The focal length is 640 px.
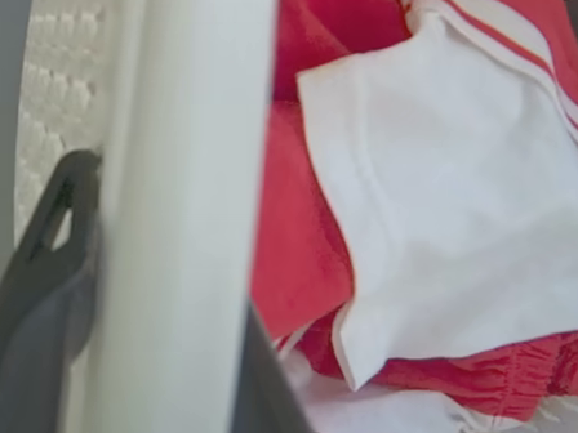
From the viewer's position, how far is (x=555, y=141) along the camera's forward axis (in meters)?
0.191

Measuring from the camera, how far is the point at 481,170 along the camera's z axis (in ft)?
0.610

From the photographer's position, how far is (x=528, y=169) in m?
0.191

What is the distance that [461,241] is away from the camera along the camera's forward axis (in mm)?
191

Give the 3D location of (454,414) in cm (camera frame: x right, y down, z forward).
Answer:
(5.4, 6.7, 24.9)

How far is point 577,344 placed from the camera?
25.5cm

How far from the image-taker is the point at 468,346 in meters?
0.219

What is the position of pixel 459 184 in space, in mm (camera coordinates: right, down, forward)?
(43, -9, 184)

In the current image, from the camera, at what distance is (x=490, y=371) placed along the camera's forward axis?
0.243m

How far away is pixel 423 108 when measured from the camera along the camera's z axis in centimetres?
17.1

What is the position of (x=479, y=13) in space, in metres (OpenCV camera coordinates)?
(0.047, -0.051, 0.172)

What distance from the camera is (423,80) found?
16.8cm
